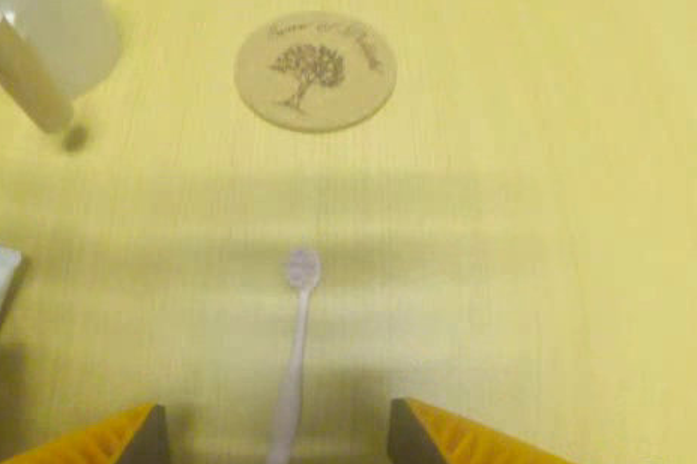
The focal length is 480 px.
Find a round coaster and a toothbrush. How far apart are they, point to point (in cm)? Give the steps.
Round coaster: pixel (314, 60), depth ≈ 26.9 cm
Toothbrush: pixel (301, 271), depth ≈ 21.3 cm
Offset across the image ≈ 12.7 cm
Depth offset = 26.9 - 21.3 = 5.6 cm
Total distance = √(offset across the image² + depth offset²) = √(12.7² + 5.6²) = 13.9 cm
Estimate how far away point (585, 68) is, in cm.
25.7
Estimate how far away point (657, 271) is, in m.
0.195
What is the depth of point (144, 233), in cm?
23.0
